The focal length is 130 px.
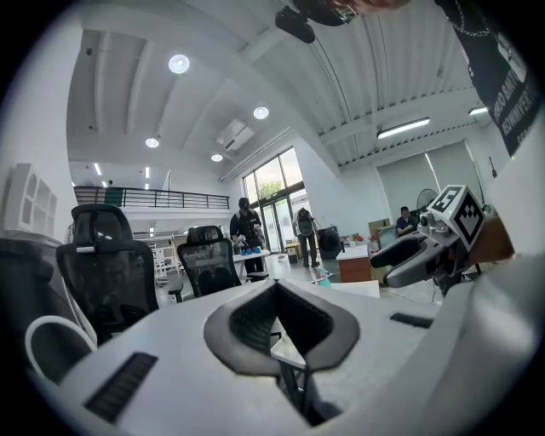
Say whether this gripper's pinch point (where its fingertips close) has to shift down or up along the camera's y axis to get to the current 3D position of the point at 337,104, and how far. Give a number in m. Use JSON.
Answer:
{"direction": "up", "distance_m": 1.771}

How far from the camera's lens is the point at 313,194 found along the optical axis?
433.6cm

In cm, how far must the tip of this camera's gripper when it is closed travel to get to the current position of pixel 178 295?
91.2

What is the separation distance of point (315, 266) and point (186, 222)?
5.76 meters

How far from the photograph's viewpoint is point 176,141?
451.6 cm

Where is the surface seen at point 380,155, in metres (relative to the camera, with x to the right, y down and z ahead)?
(3.197, -1.837, 2.971)

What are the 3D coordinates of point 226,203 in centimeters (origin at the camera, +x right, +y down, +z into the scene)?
(-255.3, -76.1, 688.1)

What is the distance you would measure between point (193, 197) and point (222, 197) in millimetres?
1585

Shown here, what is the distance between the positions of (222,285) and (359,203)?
408.9 cm

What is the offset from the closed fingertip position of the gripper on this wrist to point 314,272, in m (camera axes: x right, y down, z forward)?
(0.901, 1.159, 2.507)

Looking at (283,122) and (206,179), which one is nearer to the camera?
(283,122)

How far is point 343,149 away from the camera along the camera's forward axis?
278.7 cm

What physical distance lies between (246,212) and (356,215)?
332.5cm

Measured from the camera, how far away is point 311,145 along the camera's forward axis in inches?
83.24

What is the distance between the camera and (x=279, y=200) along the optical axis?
216.16 inches

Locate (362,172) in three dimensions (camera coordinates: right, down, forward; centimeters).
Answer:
(276.7, -137.8, 341.3)

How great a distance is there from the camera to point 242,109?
12.589 ft

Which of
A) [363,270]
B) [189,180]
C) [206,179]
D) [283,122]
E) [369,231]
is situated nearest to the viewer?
[363,270]

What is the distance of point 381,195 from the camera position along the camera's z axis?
3.13m

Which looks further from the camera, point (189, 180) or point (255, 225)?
point (189, 180)

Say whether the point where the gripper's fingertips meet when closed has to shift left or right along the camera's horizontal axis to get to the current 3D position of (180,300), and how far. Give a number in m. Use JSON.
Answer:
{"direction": "left", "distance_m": 0.592}

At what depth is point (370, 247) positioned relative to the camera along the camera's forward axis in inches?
112.12

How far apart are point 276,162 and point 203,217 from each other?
4.23 m

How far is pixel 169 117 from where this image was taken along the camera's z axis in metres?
3.29

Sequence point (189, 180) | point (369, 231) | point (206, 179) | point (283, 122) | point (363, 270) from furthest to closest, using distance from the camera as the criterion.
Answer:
1. point (206, 179)
2. point (189, 180)
3. point (283, 122)
4. point (369, 231)
5. point (363, 270)

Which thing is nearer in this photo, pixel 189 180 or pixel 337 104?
pixel 337 104

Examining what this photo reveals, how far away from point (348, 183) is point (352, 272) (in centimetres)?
314.5
